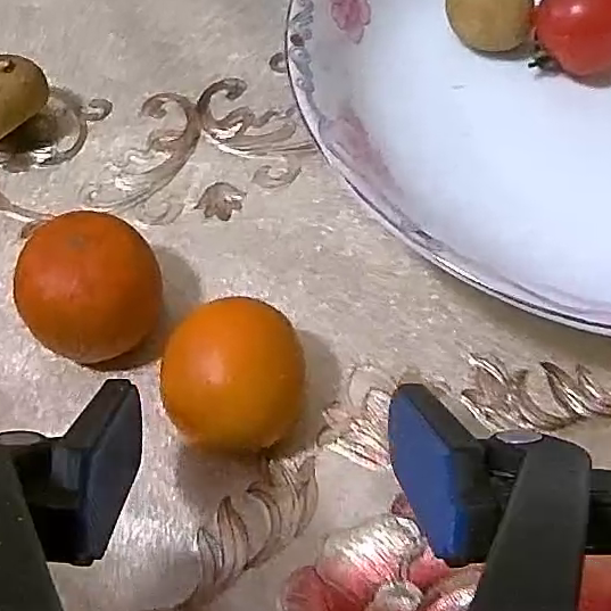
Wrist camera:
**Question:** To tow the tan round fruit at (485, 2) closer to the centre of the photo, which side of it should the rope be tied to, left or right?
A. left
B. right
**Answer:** A. left

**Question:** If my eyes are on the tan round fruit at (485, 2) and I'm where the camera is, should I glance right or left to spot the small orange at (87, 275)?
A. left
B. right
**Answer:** A. left

